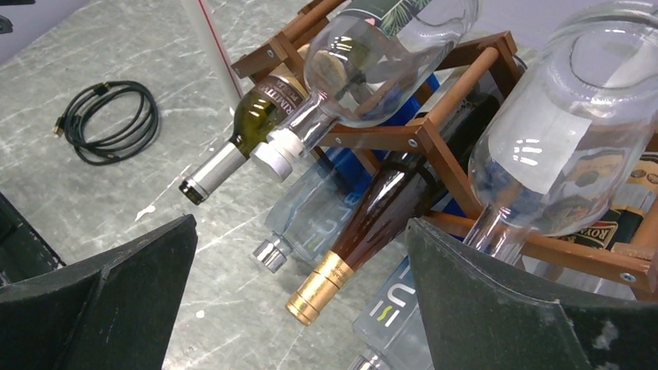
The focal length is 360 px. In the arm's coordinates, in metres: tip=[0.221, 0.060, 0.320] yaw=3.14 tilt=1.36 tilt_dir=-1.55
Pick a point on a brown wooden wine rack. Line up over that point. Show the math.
Brown wooden wine rack: at (627, 265)
Where the gripper would land: (331, 299)
Offset right in the picture ≈ 0.181 m
Offset up in the picture ≈ 0.000 m
Picture right, in the arm's axes = (cos(yaw), sin(yaw)) = (cos(3.14), sin(3.14)) = (-1.000, 0.002)
Picture up, in the arm's axes = (-sin(yaw), cos(yaw)) = (-0.002, -1.000)
Move = offset right · picture right + offset up · picture up = 0.181 · (-1.000, 0.002) + 0.000 · (-0.002, -1.000) = (-0.181, 0.000) m
New position = tip + move = (0.221, 0.060) + (-0.181, 0.000) = (0.040, 0.060) m
Distance to move = √((-0.181)² + 0.000²) = 0.181 m
Lined up to begin with (within 0.02 m)? 0.181 ≥ 0.02, so no
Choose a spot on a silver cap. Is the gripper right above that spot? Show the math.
Silver cap: at (268, 253)
Where the gripper would land: (331, 299)
Offset right in the picture ≈ -0.070 m
Offset up in the picture ≈ 0.058 m
Picture right, in the arm's axes = (cos(yaw), sin(yaw)) = (cos(3.14), sin(3.14)) = (-1.000, 0.002)
Picture up, in the arm's axes = (-sin(yaw), cos(yaw)) = (-0.002, -1.000)
Move = offset right · picture right + offset up · picture up = -0.070 · (-1.000, 0.002) + 0.058 · (-0.002, -1.000) = (0.070, -0.058) m
New position = tip + move = (0.221, 0.060) + (0.070, -0.058) = (0.291, 0.002) m
Distance to move = √(0.070² + (-0.058)²) = 0.091 m
Lined up (within 0.02 m)? 0.091 ≥ 0.02, so no
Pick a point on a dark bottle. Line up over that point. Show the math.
Dark bottle: at (405, 190)
Where the gripper would land: (331, 299)
Offset right in the picture ≈ 0.070 m
Offset up in the picture ≈ 0.090 m
Picture right, in the arm's axes = (cos(yaw), sin(yaw)) = (cos(3.14), sin(3.14)) = (-1.000, 0.002)
Picture up, in the arm's axes = (-sin(yaw), cos(yaw)) = (-0.002, -1.000)
Move = offset right · picture right + offset up · picture up = 0.070 · (-1.000, 0.002) + 0.090 · (-0.002, -1.000) = (-0.070, -0.090) m
New position = tip + move = (0.221, 0.060) + (-0.070, -0.090) = (0.151, -0.030) m
Distance to move = √((-0.070)² + (-0.090)²) = 0.114 m
Lined up to begin with (within 0.02 m)? 0.114 ≥ 0.02, so no
